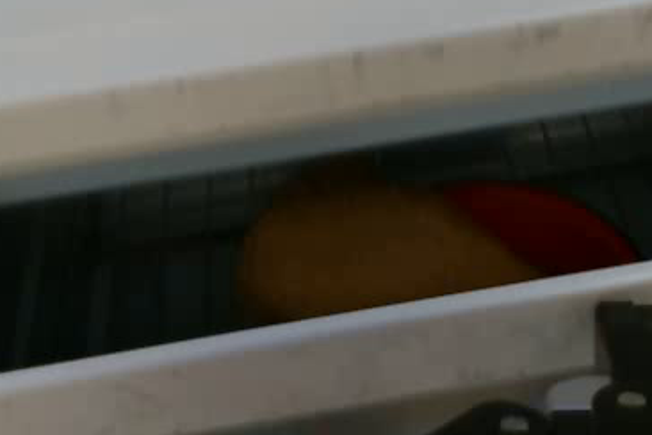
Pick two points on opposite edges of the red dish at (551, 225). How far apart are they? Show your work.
True size ≈ 3.2 cm
Opposite edges: (519, 256), (561, 196)
Apparent size = √((561 − 519)² + (256 − 196)²) = 73 px
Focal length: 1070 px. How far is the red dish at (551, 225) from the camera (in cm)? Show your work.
Distance = focal length × true size / apparent size = 1070 × 3.2 / 73 = 46.9 cm
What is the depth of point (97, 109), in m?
0.223
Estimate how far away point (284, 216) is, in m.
0.444
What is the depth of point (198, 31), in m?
0.232
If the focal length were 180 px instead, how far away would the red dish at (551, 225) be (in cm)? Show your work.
Distance = focal length × true size / apparent size = 180 × 3.2 / 73 = 7.9 cm
